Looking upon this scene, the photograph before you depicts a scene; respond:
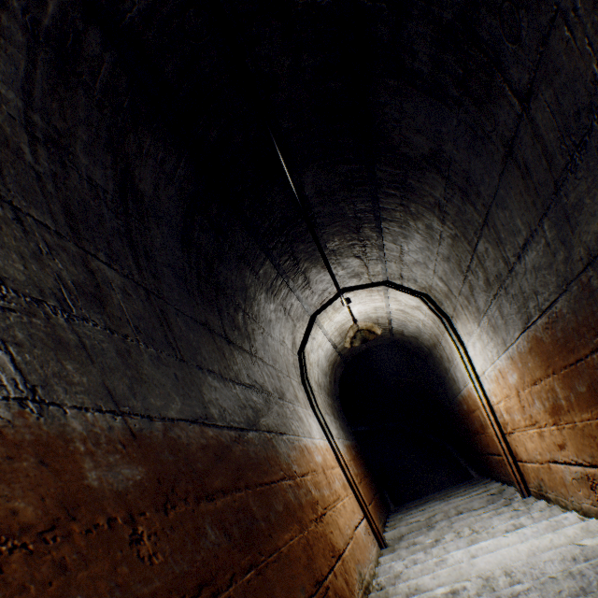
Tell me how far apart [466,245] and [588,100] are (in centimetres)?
112

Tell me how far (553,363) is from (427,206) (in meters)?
1.19

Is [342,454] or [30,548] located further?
[342,454]

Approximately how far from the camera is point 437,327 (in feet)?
11.5

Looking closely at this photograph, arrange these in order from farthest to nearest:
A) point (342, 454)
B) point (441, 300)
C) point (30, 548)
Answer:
1. point (342, 454)
2. point (441, 300)
3. point (30, 548)

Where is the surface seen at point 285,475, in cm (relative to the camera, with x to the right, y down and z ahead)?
(-8, 108, 183)

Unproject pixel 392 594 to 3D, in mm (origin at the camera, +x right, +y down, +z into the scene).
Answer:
(688, 2166, 2189)

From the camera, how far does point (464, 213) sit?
71.3 inches

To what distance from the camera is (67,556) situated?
625 mm

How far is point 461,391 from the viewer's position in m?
3.94

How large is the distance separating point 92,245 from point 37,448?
0.69 meters

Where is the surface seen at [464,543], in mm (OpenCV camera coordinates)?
(1461, 2153, 2635)

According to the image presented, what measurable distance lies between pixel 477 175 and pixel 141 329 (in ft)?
5.74

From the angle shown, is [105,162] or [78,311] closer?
[78,311]

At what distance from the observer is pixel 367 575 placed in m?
2.47

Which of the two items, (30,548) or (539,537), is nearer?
(30,548)

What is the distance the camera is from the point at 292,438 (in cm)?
224

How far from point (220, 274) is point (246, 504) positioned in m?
1.22

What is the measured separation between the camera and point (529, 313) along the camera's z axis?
5.67 feet

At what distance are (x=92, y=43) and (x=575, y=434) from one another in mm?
3049

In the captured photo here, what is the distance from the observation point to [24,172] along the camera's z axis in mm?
907

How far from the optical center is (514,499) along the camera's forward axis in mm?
3334

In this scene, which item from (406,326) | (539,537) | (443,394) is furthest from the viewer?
(443,394)
